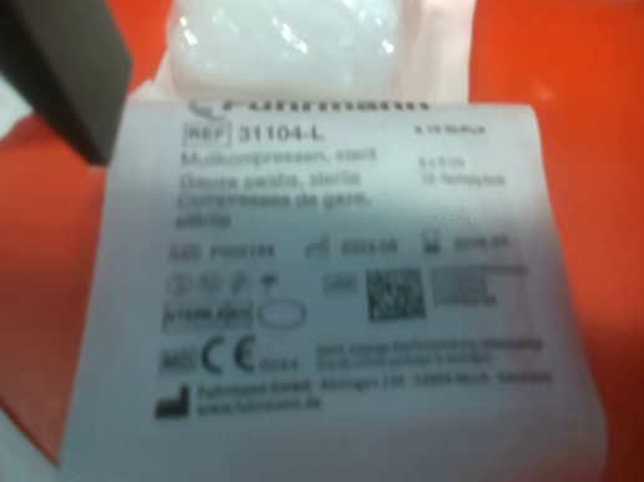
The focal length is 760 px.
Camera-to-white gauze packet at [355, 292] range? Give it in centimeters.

11.1 cm, roughly.

